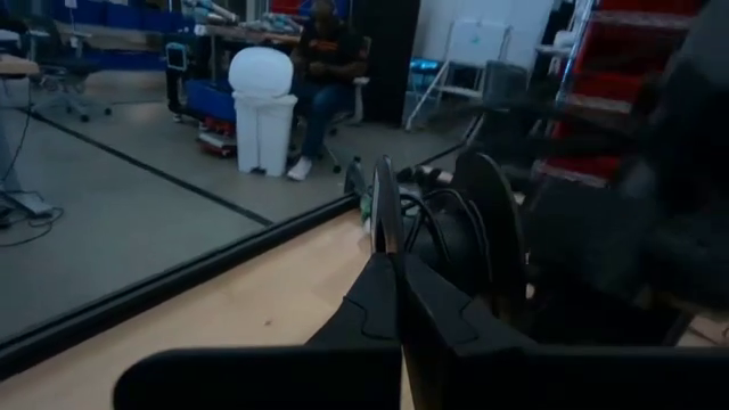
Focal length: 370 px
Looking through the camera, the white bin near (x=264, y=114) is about 105.4 inches away.
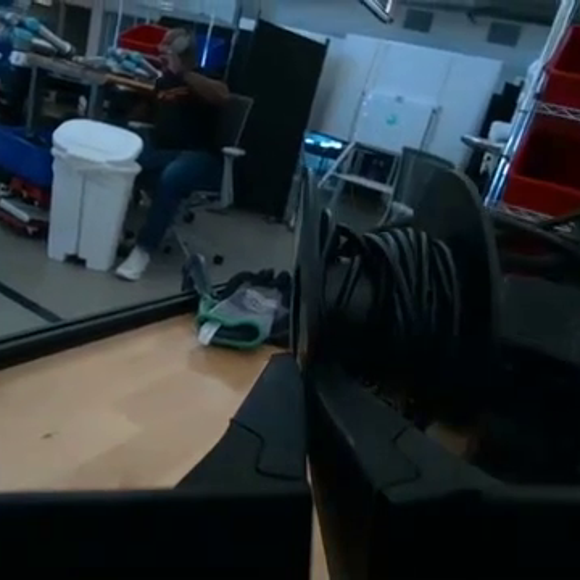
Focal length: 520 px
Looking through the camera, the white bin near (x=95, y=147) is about 102.5 inches away.
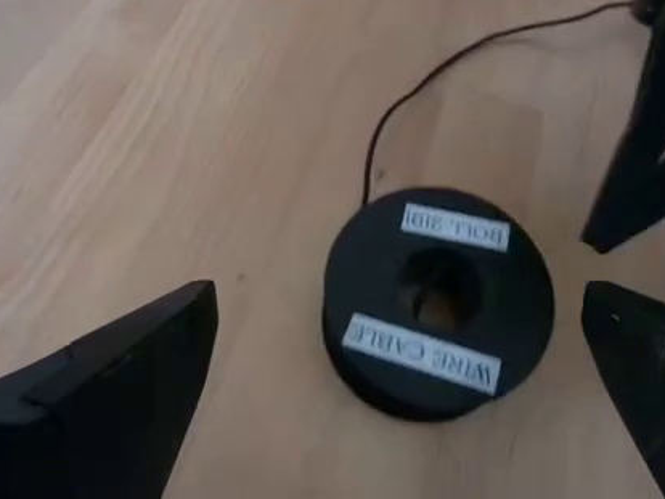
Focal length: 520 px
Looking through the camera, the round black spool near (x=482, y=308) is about 5.7 inches away.
